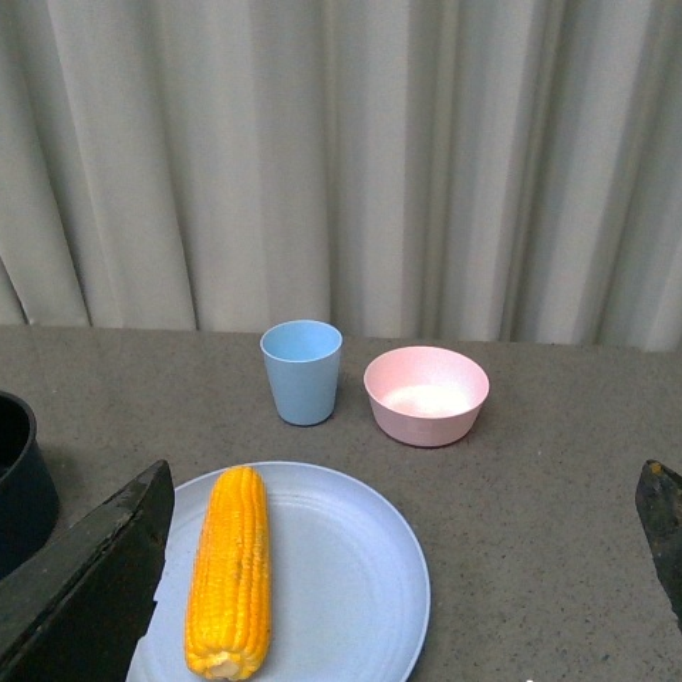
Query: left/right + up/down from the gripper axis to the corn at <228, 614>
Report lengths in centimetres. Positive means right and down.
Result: -7.9, 23.3
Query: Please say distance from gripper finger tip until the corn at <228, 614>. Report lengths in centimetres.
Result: 28.0
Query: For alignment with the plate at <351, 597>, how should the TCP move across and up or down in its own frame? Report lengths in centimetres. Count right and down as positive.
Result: -0.6, 27.5
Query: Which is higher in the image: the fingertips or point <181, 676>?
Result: the fingertips
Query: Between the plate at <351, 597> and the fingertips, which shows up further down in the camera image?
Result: the plate at <351, 597>
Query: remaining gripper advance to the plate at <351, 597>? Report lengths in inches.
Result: 6.9
